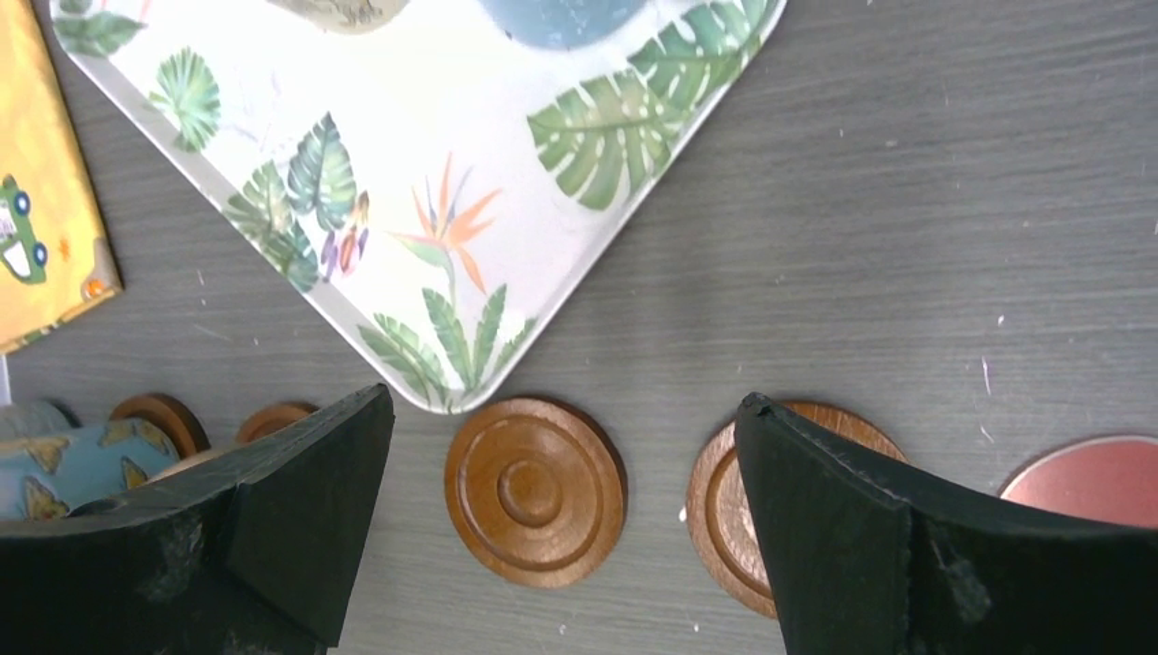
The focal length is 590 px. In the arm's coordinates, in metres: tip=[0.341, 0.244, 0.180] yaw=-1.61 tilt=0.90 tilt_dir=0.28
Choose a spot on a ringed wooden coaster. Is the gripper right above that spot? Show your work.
Ringed wooden coaster: at (537, 478)
Where the gripper would land: (682, 358)
Gap right in the picture ≈ -0.079 m
Gap up in the picture ≈ -0.069 m
Picture right, in the arm's axes = (cos(yaw), sin(yaw)) = (cos(-1.61), sin(-1.61)) = (-0.039, -0.999)
Picture up, in the arm's axes = (-sin(yaw), cos(yaw)) = (0.999, -0.039)
Move = gap right · picture right + gap up · picture up = -0.079 · (-0.039, -0.999) + (-0.069) · (0.999, -0.039) = (-0.066, 0.082) m
Goal = tip + move = (0.341, 0.244) + (-0.066, 0.082) = (0.275, 0.326) m
Distance to move = √((-0.066)² + 0.082²) = 0.105 m
Lined up (within 0.02 m)? 0.105 ≥ 0.02, so no
